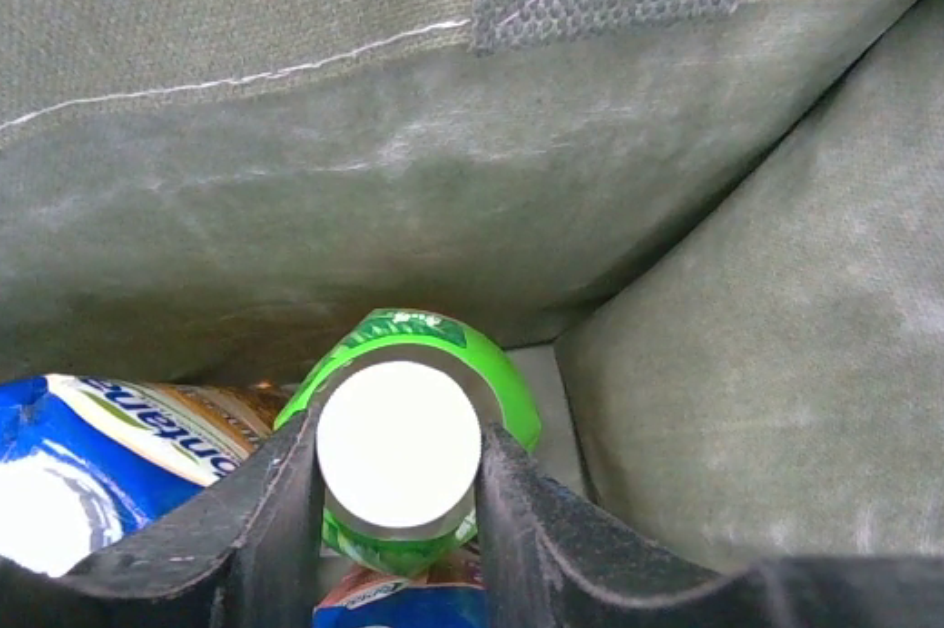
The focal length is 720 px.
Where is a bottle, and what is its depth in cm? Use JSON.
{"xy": [413, 387], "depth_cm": 13.9}
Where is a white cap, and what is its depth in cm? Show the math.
Location: (400, 423)
Edge pixels: (398, 362), (398, 538)
Size in the image = 538 - 362 = 176 px
Actual size ~ 3.4 cm
Distance = focal length * actual size / size in the image = 720 * 3.4 / 176 = 13.9 cm
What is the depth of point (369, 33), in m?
0.091
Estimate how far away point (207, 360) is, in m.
0.244
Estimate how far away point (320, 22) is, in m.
0.088
